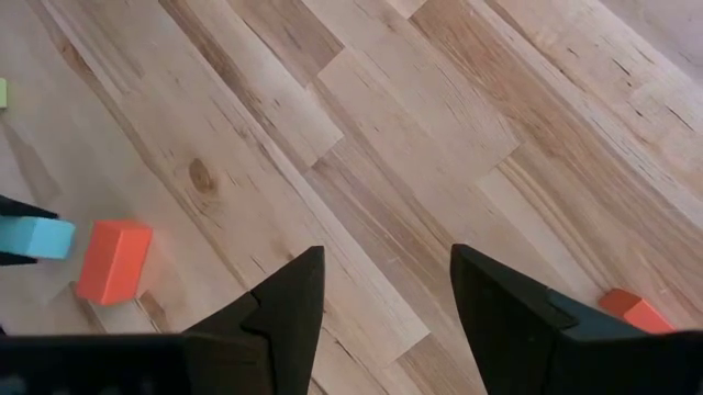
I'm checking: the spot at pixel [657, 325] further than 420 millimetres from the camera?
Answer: no
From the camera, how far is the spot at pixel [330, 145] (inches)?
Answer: About 10.4 inches.
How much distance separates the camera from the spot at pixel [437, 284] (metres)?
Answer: Roughly 0.244 metres.
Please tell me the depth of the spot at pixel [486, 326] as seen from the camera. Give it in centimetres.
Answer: The spot at pixel [486, 326] sits about 8.4 centimetres away.
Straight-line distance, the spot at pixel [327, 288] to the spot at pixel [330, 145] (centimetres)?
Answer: About 10.5 centimetres, straight-line.
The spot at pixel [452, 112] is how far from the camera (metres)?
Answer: That's 0.246 metres.
